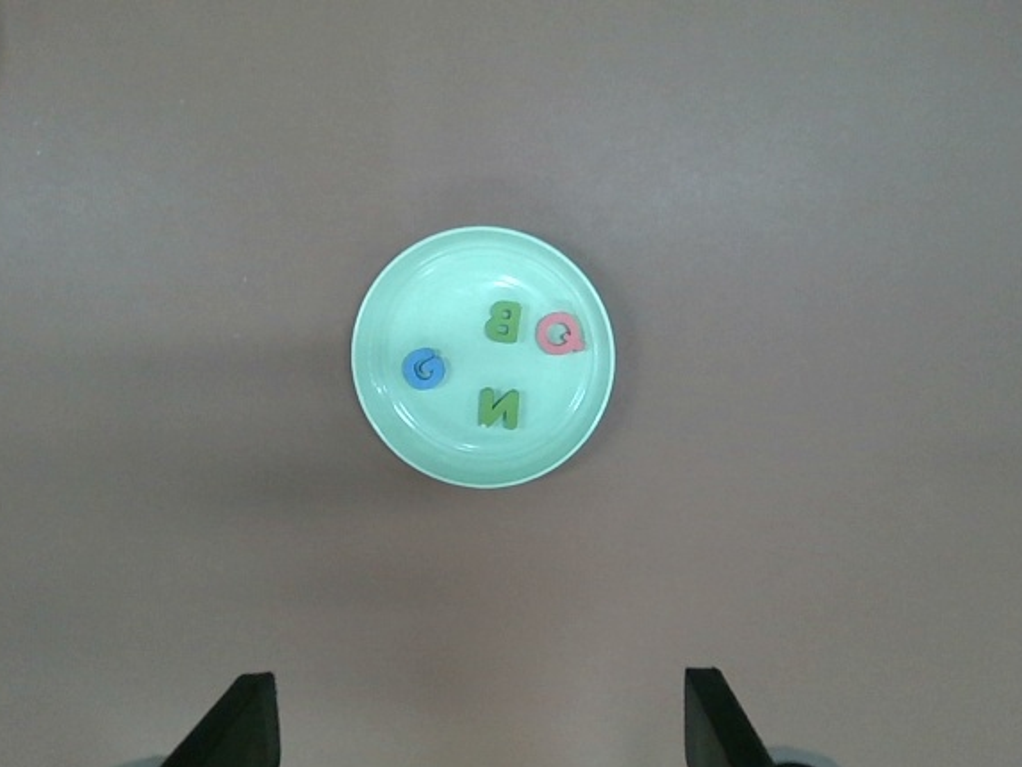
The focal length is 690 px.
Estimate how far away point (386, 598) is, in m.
0.598
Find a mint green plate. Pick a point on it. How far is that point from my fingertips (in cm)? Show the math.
Where the fingertips would meet: pixel (481, 682), depth ≈ 16.4 cm
Mint green plate: pixel (480, 338), depth ≈ 53.8 cm
Forward = object depth − fingertip depth = 53.8 − 16.4 = 37.4 cm
Right of the fingertips ≈ -2.5 cm
Down from the fingertips ≈ -13.2 cm
Straight-line distance = √(forward² + right² + down²) = √(37.4² + (-2.5)² + (-13.2)²) = 39.7 cm
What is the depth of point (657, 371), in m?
0.543
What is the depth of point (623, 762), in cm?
63.3
